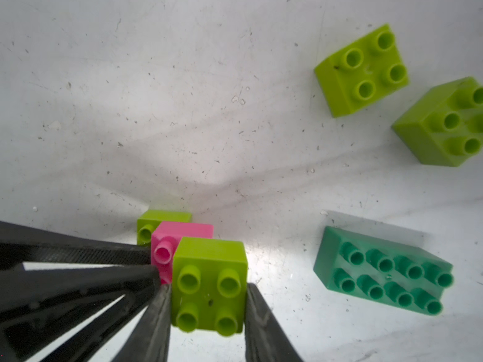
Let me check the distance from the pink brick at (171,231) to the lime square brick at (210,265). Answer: 3.4 cm
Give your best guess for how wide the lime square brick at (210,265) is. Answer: 3.1 cm
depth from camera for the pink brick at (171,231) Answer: 11.1 cm
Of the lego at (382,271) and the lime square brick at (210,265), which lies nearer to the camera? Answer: the lime square brick
